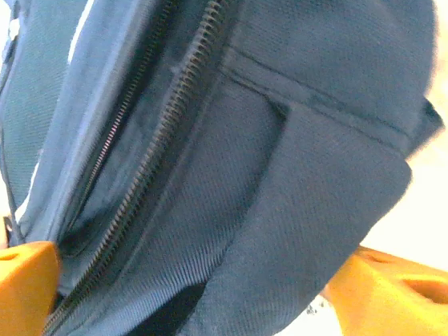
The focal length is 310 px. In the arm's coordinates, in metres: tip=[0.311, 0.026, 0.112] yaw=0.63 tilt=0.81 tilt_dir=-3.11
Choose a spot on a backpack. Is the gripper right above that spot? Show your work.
Backpack: at (199, 152)
Spot straight below the gripper: (196, 263)
Offset right in the picture ≈ 0.007 m
Offset up in the picture ≈ 0.033 m
Picture right, in the arm's axes = (cos(yaw), sin(yaw)) = (cos(0.63), sin(0.63)) = (0.808, 0.589)
Picture up, in the arm's axes = (-sin(yaw), cos(yaw)) = (-0.589, 0.808)
Move = offset right × picture right + offset up × picture up = 0.007 × (0.808, 0.589) + 0.033 × (-0.589, 0.808) = (-0.014, 0.031) m
Target = tip + move = (0.311, 0.026) + (-0.014, 0.031) = (0.297, 0.057) m
Distance to move = √((-0.014)² + 0.031²) = 0.034 m
Lined up (within 0.02 m)? 0.034 ≥ 0.02, so no
